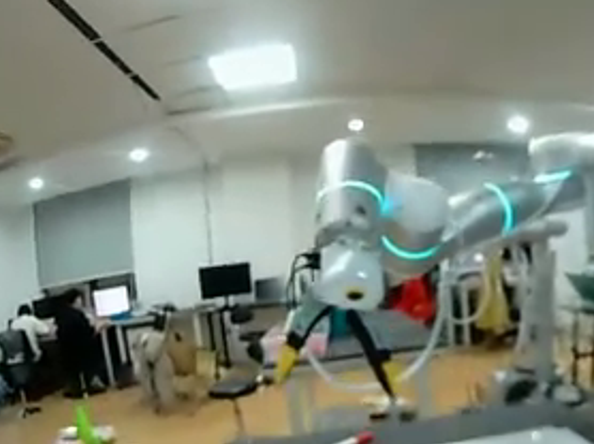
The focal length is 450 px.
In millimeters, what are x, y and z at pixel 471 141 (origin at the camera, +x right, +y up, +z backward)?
(2064, 1055, -5247)

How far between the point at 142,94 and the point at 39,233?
9.644 ft

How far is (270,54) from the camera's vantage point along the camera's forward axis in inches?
123.66

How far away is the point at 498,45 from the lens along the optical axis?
297.1 centimetres

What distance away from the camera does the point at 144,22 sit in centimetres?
245.0

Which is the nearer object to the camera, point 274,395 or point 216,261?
point 274,395

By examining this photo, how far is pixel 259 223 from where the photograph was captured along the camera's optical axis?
17.473ft

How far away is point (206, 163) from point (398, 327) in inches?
152.14

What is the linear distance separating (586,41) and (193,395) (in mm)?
4488

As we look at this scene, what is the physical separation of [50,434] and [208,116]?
10.014 feet

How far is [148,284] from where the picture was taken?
5.234 meters

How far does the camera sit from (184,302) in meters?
5.234

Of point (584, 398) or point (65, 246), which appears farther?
point (65, 246)

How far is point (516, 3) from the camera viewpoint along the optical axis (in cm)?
236.4

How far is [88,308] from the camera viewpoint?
17.033 ft

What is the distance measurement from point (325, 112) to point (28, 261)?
13.423 ft

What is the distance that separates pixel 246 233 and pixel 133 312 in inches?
65.08

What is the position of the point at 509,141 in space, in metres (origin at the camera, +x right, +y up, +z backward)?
(2.557, 1.106, -5.178)

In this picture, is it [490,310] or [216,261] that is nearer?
[490,310]

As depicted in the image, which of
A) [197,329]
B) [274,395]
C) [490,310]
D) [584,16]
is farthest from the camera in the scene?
[197,329]

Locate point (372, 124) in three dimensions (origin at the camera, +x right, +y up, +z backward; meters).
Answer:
(0.747, 1.034, -4.654)

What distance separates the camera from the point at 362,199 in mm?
636

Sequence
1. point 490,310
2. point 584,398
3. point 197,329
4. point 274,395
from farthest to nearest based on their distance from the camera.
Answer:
point 197,329 → point 490,310 → point 274,395 → point 584,398
